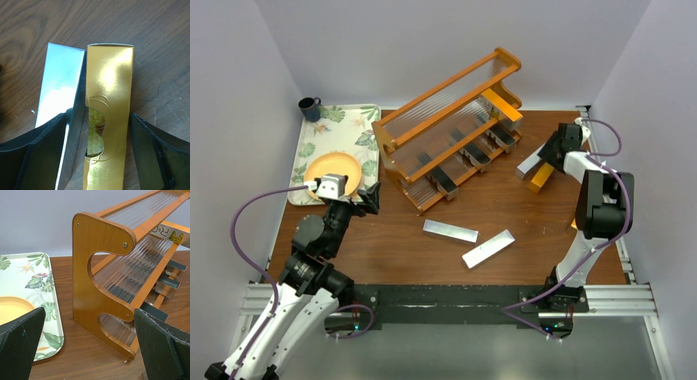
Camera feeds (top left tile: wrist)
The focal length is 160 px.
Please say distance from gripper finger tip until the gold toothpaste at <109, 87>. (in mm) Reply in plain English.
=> roughly 32 millimeters
